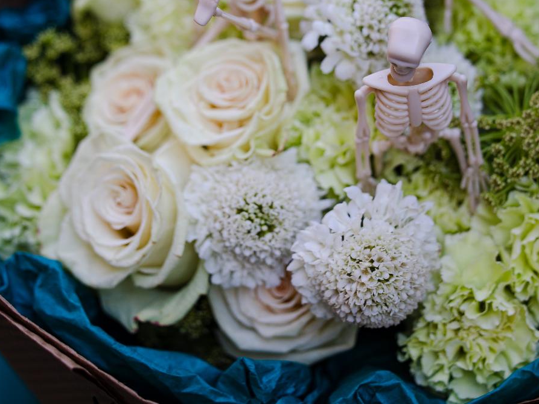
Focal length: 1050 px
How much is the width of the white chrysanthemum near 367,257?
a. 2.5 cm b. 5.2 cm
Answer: b. 5.2 cm
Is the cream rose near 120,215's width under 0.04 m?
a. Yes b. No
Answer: b. No
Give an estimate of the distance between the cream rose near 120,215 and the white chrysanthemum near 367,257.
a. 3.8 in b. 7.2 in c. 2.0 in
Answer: a. 3.8 in
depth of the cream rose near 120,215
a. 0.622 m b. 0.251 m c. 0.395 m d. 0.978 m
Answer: c. 0.395 m
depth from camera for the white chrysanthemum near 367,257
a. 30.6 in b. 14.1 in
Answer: b. 14.1 in
